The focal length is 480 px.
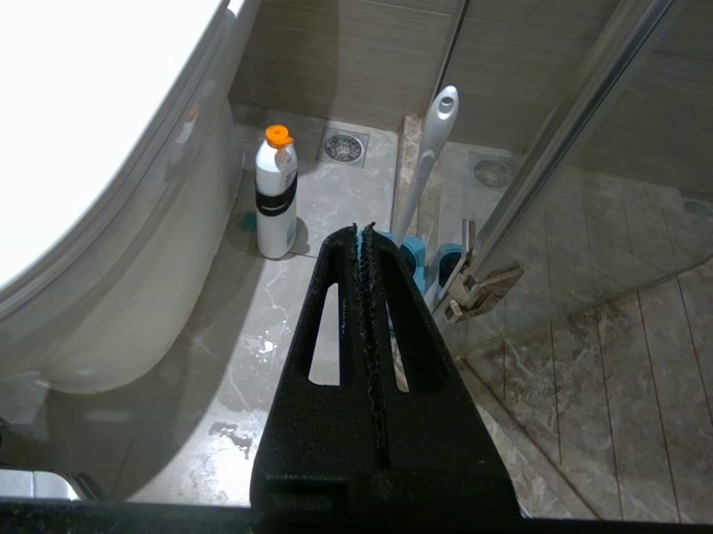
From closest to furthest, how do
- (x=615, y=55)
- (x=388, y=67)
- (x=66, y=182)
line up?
(x=615, y=55), (x=66, y=182), (x=388, y=67)

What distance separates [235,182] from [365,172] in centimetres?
24.3

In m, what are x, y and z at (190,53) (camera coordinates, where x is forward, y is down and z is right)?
(0.406, -0.187, -0.146)

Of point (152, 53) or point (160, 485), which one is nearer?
point (152, 53)

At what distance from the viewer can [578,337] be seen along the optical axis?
0.74m

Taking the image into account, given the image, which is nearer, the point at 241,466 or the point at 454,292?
the point at 454,292

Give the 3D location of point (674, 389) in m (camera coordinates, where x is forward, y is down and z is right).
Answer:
(0.722, 0.175, 0.450)

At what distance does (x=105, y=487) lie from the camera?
59.1cm

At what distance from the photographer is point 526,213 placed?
0.34m

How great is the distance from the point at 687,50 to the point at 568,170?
3.35 inches

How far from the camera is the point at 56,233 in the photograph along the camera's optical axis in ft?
1.01

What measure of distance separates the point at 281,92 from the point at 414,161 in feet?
0.96

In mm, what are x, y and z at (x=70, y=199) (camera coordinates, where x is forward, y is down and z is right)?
(317, -47, -201)

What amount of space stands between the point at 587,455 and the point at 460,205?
39.3 cm

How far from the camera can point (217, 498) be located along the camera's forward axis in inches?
23.34

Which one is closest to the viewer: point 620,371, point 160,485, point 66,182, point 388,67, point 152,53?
point 66,182

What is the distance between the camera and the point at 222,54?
45.7 centimetres

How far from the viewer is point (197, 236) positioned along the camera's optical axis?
696 millimetres

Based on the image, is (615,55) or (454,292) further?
(454,292)

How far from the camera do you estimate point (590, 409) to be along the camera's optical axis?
0.69m

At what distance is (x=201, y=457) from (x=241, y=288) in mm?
258

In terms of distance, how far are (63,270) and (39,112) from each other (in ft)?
0.42

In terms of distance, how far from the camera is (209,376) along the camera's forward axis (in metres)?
0.68
